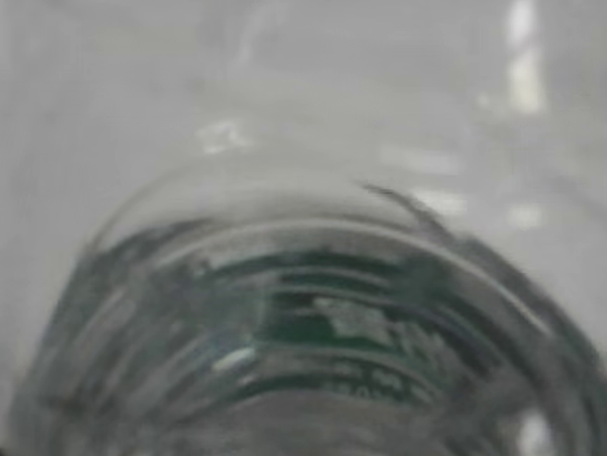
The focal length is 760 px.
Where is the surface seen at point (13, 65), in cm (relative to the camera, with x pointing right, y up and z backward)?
(-13.5, 7.6, -35.1)

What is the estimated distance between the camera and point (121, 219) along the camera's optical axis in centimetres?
25.4

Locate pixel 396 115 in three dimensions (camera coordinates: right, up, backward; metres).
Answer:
(0.042, 0.050, -0.338)

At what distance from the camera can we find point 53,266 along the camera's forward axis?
232 mm

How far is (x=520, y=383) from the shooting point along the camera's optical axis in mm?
104

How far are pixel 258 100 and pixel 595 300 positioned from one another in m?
0.17

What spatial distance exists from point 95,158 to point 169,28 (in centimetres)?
13.5

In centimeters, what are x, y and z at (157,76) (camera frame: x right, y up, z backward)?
(-6.7, 7.0, -34.8)

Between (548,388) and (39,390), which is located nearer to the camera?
(548,388)

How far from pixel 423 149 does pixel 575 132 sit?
0.07m

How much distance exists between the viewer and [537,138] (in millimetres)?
329

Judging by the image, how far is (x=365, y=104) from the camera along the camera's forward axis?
344 mm

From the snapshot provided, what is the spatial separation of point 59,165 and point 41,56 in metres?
0.10

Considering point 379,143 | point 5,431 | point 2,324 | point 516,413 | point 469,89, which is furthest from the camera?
point 469,89

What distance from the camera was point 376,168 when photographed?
300 mm

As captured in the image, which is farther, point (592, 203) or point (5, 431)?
point (592, 203)

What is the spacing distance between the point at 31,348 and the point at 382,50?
9.93 inches

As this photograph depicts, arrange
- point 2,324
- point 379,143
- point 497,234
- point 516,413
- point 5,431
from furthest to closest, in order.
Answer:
point 379,143
point 497,234
point 2,324
point 5,431
point 516,413

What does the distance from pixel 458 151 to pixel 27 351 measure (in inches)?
7.50

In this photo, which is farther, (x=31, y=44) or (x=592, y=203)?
(x=31, y=44)

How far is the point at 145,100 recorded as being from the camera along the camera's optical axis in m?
0.33

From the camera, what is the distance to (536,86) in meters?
0.37

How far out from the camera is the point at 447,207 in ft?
0.92
